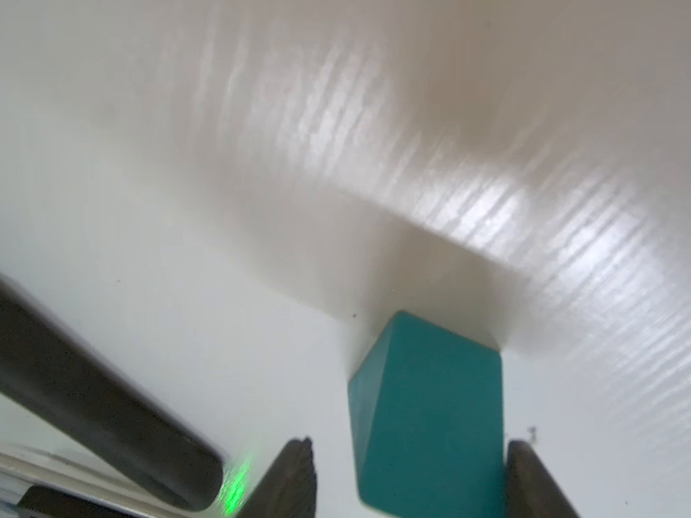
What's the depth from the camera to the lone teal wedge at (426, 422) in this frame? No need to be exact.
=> 9 cm.
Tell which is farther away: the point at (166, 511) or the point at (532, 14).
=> The point at (166, 511).
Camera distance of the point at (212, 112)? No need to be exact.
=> 8 cm.
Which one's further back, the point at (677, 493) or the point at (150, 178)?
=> The point at (677, 493).
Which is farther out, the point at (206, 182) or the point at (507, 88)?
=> The point at (206, 182).
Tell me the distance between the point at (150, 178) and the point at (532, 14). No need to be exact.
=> 8 cm.
